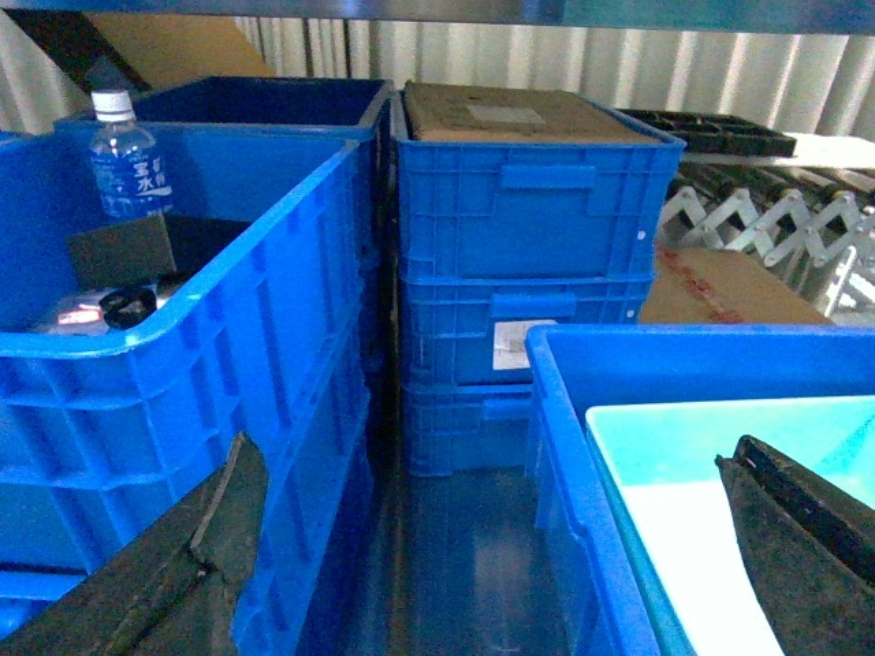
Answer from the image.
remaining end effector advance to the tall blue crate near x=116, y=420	11.7 centimeters
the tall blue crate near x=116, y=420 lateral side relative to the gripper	left
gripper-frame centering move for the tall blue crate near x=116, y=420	15.4 centimeters left, then 8.3 centimeters down
